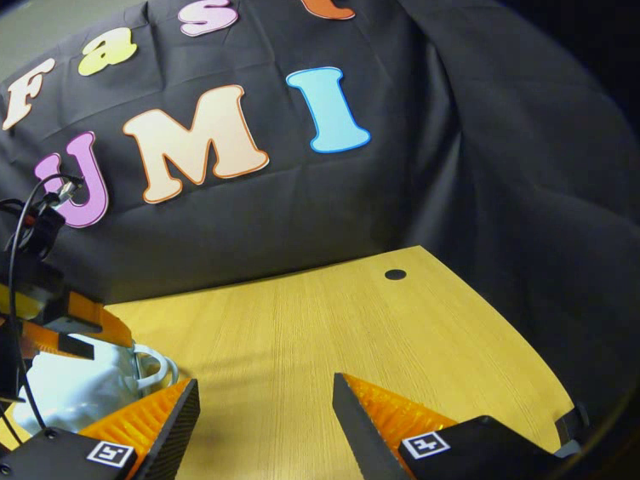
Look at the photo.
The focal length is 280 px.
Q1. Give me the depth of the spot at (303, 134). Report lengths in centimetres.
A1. 69.3 centimetres from the camera.

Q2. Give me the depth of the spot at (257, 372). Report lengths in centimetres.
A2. Approximately 41.7 centimetres.

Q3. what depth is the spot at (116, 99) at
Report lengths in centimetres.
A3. It's about 54.5 centimetres away.

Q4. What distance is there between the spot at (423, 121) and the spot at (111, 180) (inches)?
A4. Roughly 37.4 inches in a straight line.

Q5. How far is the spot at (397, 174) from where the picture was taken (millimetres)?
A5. The spot at (397, 174) sits about 765 millimetres away.

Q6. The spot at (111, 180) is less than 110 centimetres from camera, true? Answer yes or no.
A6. Yes.

